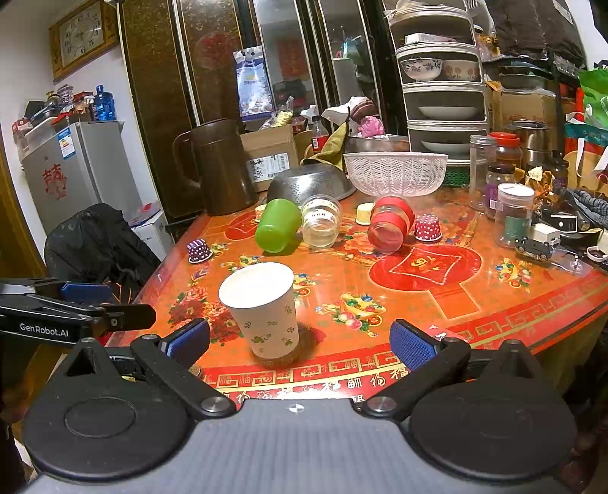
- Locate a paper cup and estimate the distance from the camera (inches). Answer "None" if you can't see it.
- (262, 310), 8.8 inches
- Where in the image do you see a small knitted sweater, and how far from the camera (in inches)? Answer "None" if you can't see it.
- None
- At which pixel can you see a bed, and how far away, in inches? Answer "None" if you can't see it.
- None
